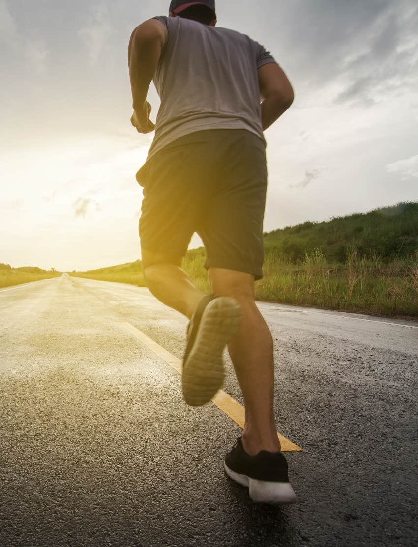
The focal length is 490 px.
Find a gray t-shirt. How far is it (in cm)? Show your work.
Position in the image: (206, 81)
Edge pixels: (149, 158), (227, 29)
Size in the image = √((227 - 149)² + (158 - 29)²) = 151 px
Physical size ≈ 45.1 cm
Depth = focal length × physical size / size in the image = 490 × 45.1 / 151 = 146.4 cm
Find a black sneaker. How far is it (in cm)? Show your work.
Position in the image: (208, 346)
Edge pixels: (193, 404), (221, 296)
Size in the image = √((221 - 193)² + (404 - 296)²) = 112 px
Physical size ≈ 28.4 cm
Depth = focal length × physical size / size in the image = 490 × 28.4 / 112 = 124.2 cm
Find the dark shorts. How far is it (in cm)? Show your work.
Position in the image: (207, 198)
Edge pixels: (202, 131), (212, 267)
Size in the image = √((212 - 202)² + (267 - 131)²) = 136 px
Physical size ≈ 38.6 cm
Depth = focal length × physical size / size in the image = 490 × 38.6 / 136 = 139.1 cm
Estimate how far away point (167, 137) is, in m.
1.44
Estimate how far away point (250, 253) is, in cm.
136.6
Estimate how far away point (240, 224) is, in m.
1.37
